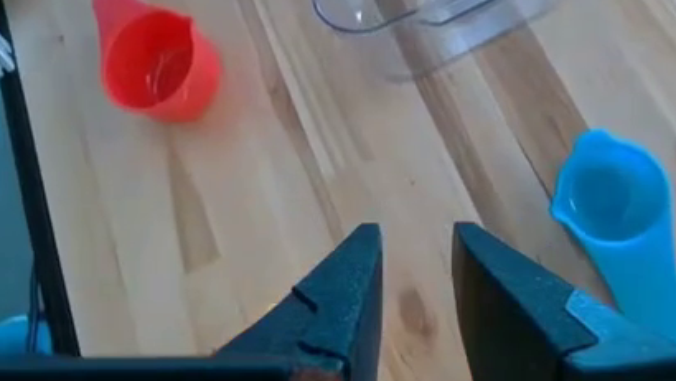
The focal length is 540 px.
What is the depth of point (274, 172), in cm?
39.7
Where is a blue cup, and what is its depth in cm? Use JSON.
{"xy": [612, 202], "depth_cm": 31.9}
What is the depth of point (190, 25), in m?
0.396
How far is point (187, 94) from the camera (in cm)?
39.2
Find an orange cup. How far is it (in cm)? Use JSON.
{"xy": [160, 68], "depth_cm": 43.7}
